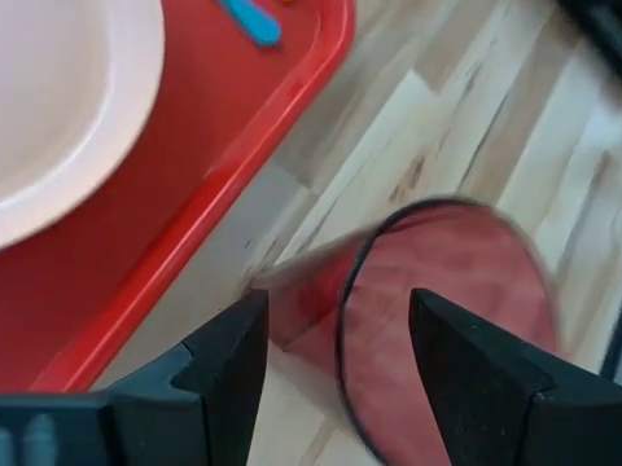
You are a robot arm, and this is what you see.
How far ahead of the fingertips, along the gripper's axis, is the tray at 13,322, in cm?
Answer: 9.0cm
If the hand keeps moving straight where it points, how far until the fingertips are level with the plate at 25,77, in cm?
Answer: 14.3cm
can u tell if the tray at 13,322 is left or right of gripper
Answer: Left
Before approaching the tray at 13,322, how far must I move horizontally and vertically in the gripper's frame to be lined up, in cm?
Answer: 16.2cm left / 6.0cm down
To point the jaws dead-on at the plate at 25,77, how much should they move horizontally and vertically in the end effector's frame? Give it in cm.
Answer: 16.2cm left / 6.0cm up
